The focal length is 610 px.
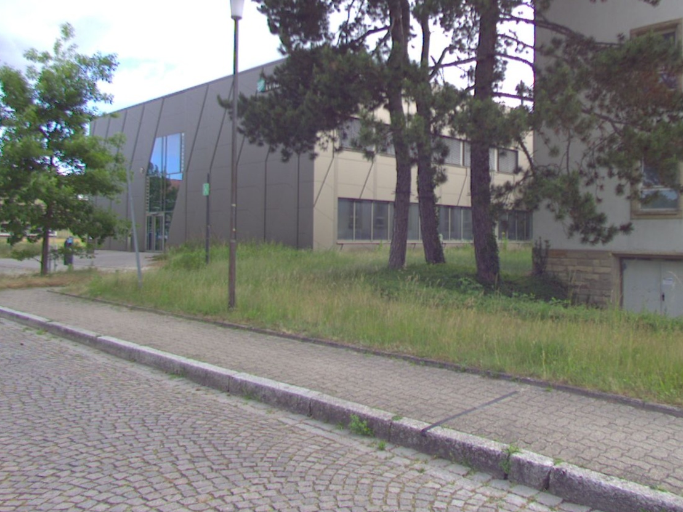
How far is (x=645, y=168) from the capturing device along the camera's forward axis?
40.3 ft

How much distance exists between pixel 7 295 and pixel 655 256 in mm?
17428

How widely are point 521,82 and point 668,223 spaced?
7.59 metres

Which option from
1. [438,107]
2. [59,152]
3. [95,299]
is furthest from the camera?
[59,152]

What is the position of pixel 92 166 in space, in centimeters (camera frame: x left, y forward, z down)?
(733, 1888, -260)

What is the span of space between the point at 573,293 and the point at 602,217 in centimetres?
734

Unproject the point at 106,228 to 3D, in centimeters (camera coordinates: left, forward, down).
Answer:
(717, 1965, -84)

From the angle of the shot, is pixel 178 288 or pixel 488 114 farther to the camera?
pixel 178 288

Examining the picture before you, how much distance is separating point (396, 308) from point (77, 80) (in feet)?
43.2

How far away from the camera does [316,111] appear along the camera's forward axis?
1318 centimetres

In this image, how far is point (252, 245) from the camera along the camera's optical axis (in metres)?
28.6

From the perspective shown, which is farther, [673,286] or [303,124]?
[673,286]

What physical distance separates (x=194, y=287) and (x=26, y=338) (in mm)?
3202

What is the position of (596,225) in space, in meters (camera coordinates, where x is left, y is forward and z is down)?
(-5.66, 13.15, -0.64)

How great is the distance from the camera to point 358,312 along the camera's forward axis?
9088mm

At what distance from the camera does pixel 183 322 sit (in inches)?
417

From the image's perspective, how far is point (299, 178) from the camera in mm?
29883

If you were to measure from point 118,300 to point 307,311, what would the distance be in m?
5.31

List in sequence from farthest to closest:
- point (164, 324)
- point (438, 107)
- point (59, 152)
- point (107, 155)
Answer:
point (107, 155) → point (59, 152) → point (438, 107) → point (164, 324)

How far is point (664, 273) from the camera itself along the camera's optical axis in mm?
17535

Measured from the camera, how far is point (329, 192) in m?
29.8

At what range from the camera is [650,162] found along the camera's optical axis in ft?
40.1

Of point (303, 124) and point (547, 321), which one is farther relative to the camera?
point (303, 124)
